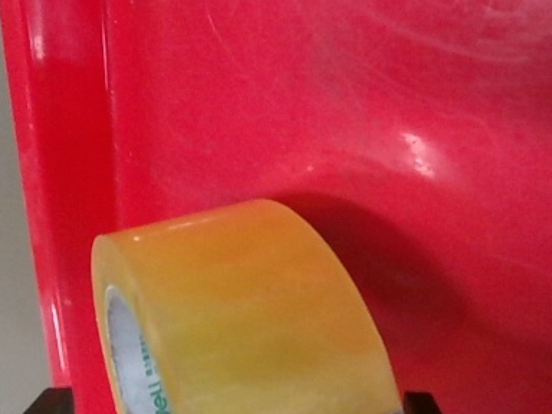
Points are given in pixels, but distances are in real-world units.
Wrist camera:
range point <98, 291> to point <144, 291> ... 1.9 inches
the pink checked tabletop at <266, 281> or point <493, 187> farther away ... can't see any pink checked tabletop
